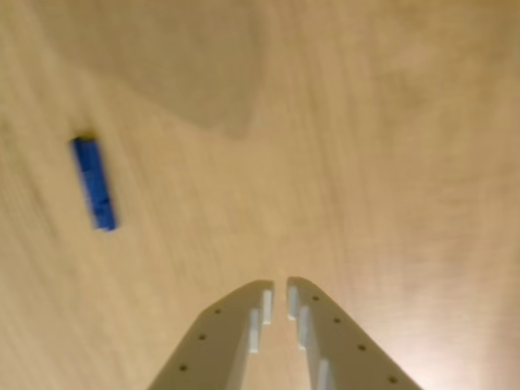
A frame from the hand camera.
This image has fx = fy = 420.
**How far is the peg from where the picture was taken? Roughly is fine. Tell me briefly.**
Maybe 20 cm.

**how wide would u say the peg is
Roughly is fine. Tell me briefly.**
Something like 1 cm.

